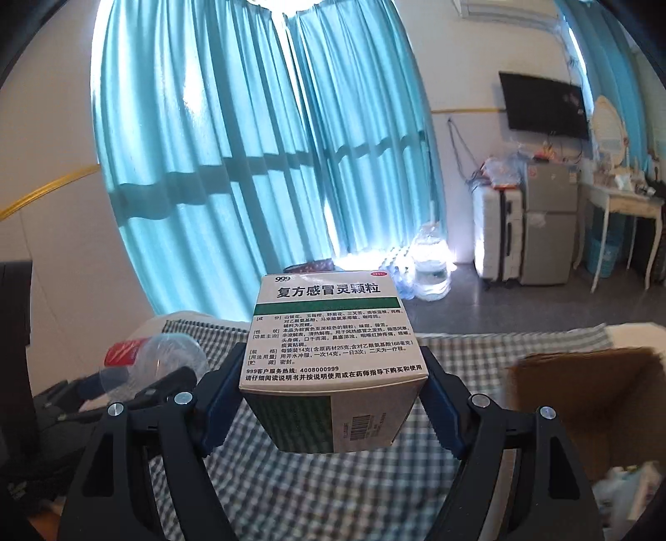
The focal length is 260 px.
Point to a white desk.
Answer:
[623, 199]

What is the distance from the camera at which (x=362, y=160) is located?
175.6 cm

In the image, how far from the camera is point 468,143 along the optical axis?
1356 mm

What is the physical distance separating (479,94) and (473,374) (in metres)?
1.744

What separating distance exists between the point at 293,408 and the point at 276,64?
78.17 inches

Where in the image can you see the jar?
[166, 358]

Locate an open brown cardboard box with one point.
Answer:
(582, 399)

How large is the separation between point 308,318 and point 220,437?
6.1cm

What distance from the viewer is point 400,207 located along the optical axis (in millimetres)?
1823

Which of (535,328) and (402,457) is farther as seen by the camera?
(535,328)

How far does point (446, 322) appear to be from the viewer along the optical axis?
1.277 meters

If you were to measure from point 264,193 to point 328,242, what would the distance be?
76.8 cm

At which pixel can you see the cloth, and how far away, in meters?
(333, 478), 0.249 meters

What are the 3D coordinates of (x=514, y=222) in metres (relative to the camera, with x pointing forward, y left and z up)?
(1.157, -1.024, 0.321)

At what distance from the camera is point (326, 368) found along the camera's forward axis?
0.292 ft

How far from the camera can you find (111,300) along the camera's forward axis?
527 mm

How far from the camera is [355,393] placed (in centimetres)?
8.5

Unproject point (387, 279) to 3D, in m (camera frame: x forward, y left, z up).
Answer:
(0.128, -0.028, 0.000)

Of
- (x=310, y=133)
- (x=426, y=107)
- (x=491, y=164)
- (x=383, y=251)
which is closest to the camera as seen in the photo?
(x=491, y=164)

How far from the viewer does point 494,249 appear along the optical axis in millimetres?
1286

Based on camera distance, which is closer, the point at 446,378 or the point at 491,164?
the point at 446,378
